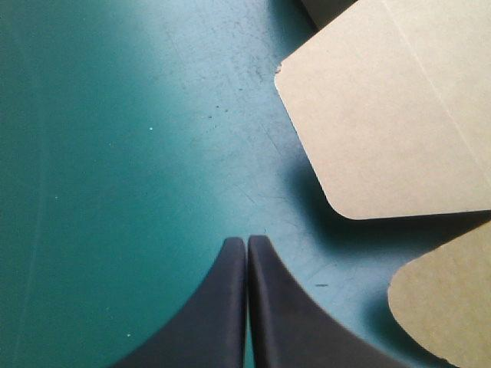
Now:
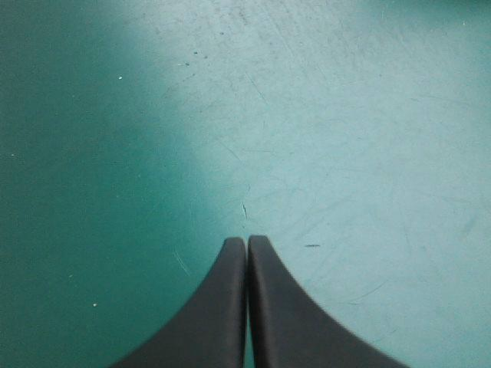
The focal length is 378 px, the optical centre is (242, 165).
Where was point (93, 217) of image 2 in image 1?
[127, 255]
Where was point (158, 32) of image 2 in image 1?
[184, 87]
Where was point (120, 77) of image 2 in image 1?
[151, 128]
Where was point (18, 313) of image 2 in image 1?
[61, 341]
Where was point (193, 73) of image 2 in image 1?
[215, 125]
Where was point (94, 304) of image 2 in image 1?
[128, 335]
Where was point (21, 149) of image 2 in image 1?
[64, 191]
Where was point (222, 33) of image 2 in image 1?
[240, 89]
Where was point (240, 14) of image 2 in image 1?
[257, 72]
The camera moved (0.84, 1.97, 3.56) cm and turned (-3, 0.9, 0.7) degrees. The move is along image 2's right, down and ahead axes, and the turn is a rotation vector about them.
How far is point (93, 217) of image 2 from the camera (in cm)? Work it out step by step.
Same point in image 1: (127, 255)
Lens distortion: small
Corrected for the turn = (127, 255) rotated by (3, -0.9, -0.7) degrees = (123, 236)
Shift in x = 123 - 93 = 30 px
Pixels from centre = 123 - 242 = -119 px
Depth = (focal length * move right - pixels from centre * move ahead) / shift = (378 * 0.84 - (-119) * 3.56) / 30 = (317.52 - (-423.64)) / 30 = 741.16 / 30 = 24.7 cm
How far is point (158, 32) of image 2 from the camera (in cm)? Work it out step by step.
Same point in image 1: (184, 87)
Lens distortion: small
Corrected for the turn = (184, 87) rotated by (3, -0.9, -0.7) degrees = (176, 67)
Shift in y = 67 - 32 = 35 px
Pixels from centre = 67 - 165 = -98 px
Depth = (focal length * move down - pixels from centre * move ahead) / shift = (378 * 1.97 - (-98) * 3.56) / 35 = (744.66 - (-348.88)) / 35 = 1093.54 / 35 = 31.2 cm
